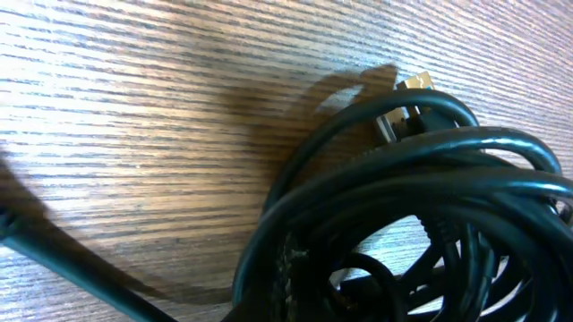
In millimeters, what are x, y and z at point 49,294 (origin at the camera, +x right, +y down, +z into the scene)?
(-65, 36, 79)

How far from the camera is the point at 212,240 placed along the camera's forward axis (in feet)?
0.311

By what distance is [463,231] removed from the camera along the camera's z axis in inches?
3.59

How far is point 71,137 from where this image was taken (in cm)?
6.9

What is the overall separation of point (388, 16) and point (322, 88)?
0.033 m

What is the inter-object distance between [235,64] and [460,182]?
2.52 inches

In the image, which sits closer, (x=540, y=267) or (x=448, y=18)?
(x=540, y=267)

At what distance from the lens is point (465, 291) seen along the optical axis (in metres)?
0.095

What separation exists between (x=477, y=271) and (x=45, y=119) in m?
0.129

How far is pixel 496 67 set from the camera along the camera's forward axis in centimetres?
12.6

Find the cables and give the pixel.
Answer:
(429,179)

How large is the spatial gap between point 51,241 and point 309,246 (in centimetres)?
6.9

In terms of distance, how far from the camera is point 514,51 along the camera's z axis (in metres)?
0.127

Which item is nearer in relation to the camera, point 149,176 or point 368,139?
point 149,176

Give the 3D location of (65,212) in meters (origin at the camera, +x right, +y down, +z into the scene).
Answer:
(-0.057, 0.013, 0.074)

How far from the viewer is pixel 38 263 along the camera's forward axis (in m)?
0.075

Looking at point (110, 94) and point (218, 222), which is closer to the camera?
point (110, 94)

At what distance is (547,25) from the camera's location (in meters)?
0.131
